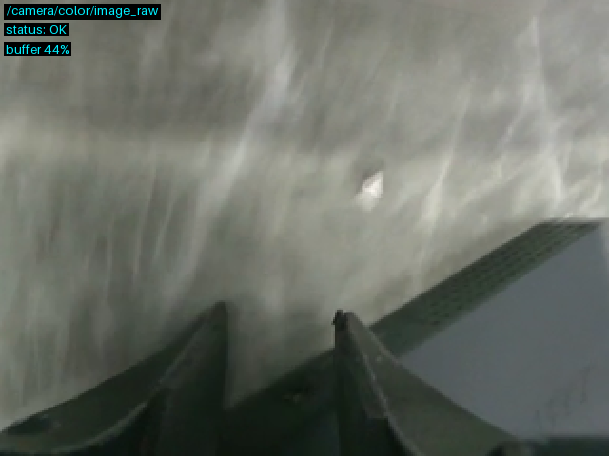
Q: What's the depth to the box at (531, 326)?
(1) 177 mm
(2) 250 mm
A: 1
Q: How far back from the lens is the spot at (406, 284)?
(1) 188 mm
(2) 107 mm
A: 1
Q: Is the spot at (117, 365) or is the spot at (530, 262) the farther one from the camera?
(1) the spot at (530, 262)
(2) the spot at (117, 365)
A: 1
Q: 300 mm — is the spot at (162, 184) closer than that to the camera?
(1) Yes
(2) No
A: 1
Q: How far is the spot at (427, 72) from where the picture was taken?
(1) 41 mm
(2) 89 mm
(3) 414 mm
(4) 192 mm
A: 4
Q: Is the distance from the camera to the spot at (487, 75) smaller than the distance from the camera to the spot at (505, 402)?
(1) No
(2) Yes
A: 1
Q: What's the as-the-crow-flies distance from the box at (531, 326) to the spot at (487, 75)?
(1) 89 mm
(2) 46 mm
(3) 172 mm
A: 1
